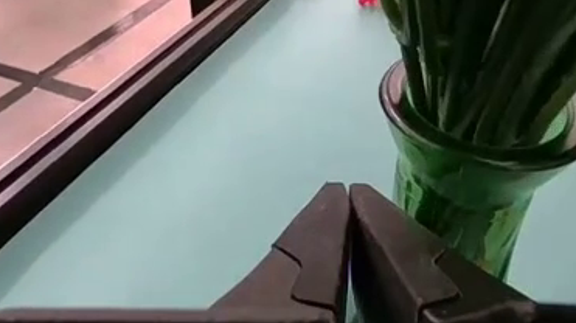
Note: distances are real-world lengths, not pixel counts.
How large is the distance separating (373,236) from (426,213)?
0.039 metres

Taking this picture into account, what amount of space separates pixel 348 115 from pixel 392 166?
0.048 meters

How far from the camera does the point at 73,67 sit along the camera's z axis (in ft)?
6.435

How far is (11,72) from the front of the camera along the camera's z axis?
194.5cm

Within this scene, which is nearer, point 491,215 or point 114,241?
point 491,215

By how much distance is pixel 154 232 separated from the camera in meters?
0.232

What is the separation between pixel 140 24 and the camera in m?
2.214

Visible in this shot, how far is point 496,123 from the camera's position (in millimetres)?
93

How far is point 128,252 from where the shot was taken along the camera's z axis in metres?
0.224

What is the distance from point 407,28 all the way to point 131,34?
2227 millimetres

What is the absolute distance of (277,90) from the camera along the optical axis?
314 mm

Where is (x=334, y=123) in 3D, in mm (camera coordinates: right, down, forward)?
(27, -22, 289)

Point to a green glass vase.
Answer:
(489, 173)

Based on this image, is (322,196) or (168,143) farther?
(168,143)

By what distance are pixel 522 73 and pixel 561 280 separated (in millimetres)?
157

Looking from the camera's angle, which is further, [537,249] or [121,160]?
[121,160]

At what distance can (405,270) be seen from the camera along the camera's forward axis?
0.068 m

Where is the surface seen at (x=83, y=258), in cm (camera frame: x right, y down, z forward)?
(-8.8, 4.1, 22.2)
